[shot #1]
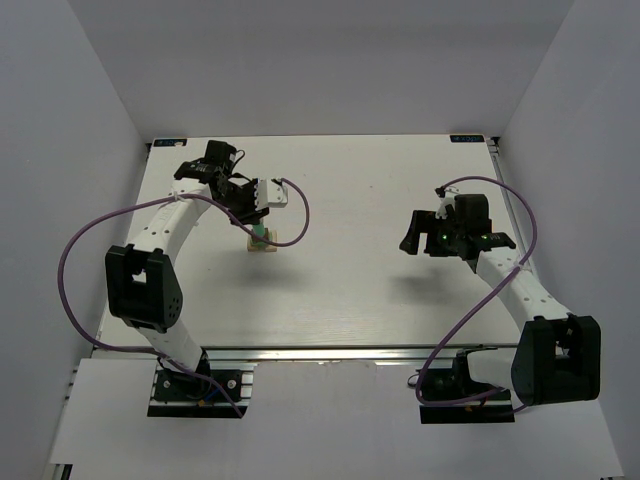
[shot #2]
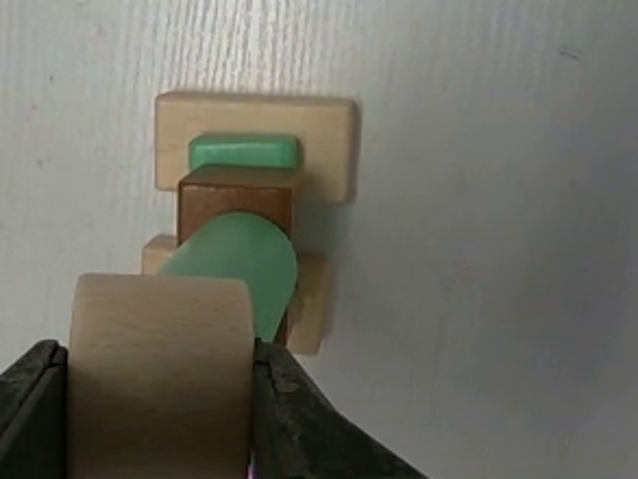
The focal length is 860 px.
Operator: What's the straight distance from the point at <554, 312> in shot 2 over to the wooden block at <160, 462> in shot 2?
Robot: 0.177 metres.
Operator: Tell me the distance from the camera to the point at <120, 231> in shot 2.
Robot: 0.285 metres.
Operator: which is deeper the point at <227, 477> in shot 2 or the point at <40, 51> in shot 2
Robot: The point at <40, 51> in shot 2.
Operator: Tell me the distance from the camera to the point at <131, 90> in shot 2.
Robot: 0.274 metres.
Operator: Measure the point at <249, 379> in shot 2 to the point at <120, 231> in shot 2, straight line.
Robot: 0.164 metres.
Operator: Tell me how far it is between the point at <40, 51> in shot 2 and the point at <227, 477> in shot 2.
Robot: 0.187 metres.
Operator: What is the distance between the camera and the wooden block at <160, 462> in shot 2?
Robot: 0.132 metres.
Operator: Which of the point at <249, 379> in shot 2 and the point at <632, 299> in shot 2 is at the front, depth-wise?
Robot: The point at <249, 379> in shot 2.
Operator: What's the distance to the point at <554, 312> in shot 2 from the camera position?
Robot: 0.279 metres.
